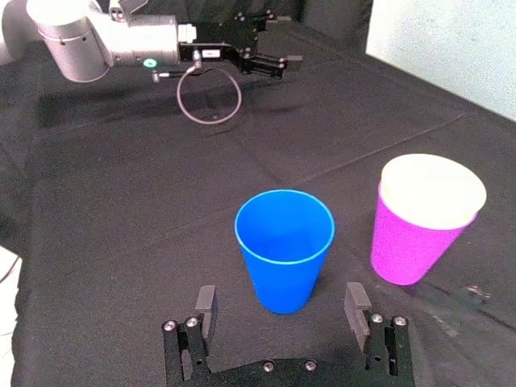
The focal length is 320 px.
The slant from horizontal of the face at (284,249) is 82°.
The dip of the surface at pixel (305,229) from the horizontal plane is 84°.
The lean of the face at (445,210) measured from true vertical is 82°.
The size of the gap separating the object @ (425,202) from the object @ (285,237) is 37 millimetres.
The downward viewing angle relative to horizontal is 43°.
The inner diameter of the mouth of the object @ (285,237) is 60 millimetres.
